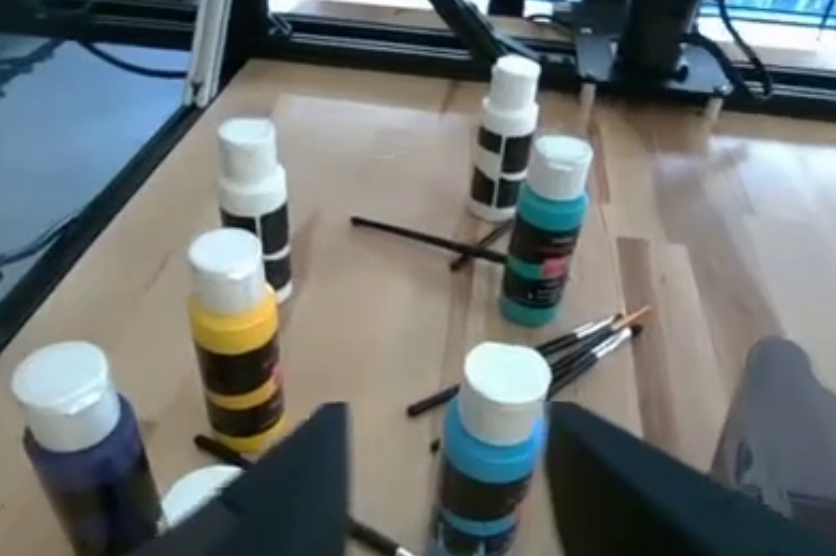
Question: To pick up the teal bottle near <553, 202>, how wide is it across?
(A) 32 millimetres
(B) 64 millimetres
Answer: A

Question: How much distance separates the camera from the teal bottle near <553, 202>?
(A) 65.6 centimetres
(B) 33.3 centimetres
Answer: B

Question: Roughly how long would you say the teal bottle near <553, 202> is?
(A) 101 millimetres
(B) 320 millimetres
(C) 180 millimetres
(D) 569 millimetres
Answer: A

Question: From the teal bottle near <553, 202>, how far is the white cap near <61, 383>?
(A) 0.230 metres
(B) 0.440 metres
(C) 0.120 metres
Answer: A

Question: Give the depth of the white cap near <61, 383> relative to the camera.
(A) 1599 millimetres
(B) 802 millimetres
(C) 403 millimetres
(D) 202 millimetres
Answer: D

